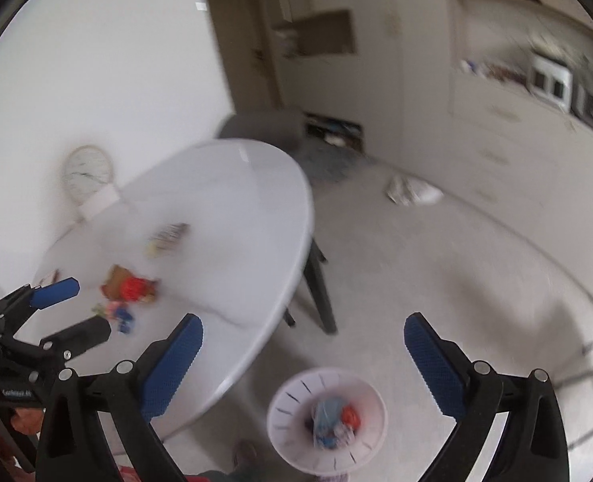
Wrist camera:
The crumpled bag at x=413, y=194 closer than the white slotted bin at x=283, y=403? nope
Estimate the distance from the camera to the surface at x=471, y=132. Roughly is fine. around 116 cm
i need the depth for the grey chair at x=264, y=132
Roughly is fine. around 93 cm
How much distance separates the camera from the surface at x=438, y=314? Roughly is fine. around 100 cm
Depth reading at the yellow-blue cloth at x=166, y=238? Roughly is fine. around 51 cm
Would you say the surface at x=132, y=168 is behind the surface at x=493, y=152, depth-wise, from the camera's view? nope
